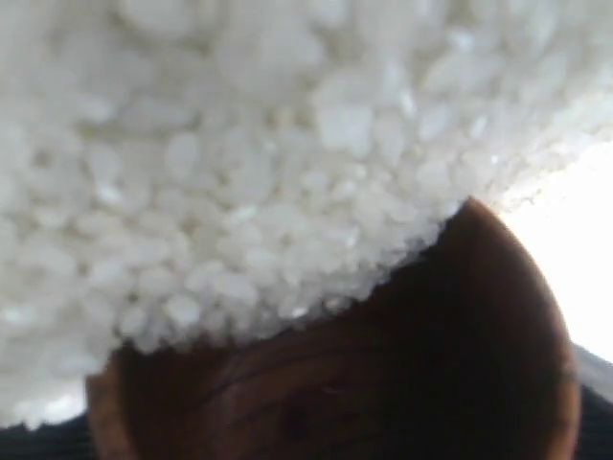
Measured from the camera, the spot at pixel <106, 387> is 2.8 inches away.
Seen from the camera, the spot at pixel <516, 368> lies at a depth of 3.3 inches.
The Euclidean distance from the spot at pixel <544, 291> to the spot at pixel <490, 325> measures 0.5 inches.
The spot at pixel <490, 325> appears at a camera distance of 3.6 inches.
